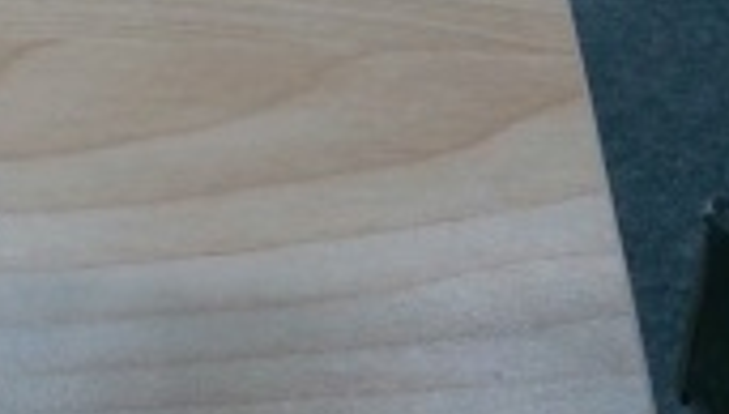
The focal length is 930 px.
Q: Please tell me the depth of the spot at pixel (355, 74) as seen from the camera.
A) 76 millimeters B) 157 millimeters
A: B
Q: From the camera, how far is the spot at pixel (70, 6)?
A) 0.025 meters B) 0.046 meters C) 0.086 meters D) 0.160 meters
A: D
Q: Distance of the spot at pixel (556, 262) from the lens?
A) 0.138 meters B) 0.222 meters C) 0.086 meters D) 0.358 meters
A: A
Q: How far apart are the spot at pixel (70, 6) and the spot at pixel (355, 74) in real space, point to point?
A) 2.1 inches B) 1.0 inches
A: A
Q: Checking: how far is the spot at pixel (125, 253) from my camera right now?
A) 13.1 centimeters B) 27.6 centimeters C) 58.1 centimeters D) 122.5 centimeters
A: A
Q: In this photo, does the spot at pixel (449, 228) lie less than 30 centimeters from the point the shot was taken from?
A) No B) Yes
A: B
